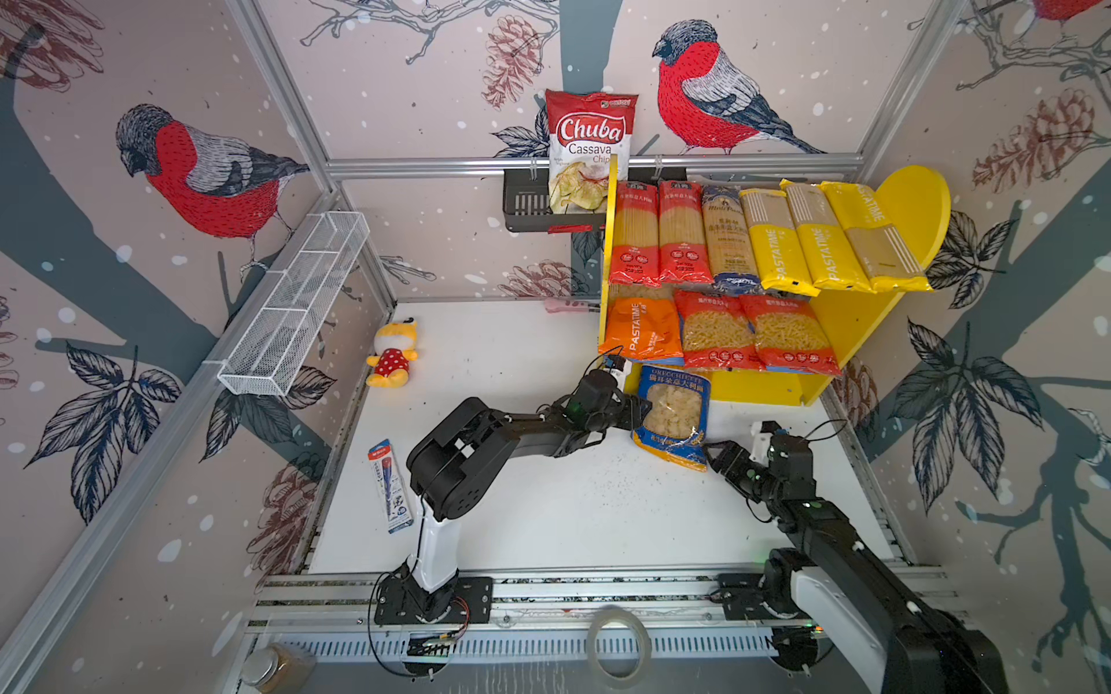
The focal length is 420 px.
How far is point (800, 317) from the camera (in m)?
0.935
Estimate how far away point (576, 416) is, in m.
0.745
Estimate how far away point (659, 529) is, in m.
0.835
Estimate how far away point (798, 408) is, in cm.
99.6
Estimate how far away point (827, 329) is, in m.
0.928
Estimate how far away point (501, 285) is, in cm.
125.0
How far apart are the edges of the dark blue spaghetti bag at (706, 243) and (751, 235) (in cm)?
8.6
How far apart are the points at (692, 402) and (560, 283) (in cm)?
52.2
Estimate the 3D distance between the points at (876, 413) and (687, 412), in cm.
42.0
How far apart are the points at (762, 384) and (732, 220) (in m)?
0.457
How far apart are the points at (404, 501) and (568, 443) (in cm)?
39.3
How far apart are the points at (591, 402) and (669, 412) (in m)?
0.283
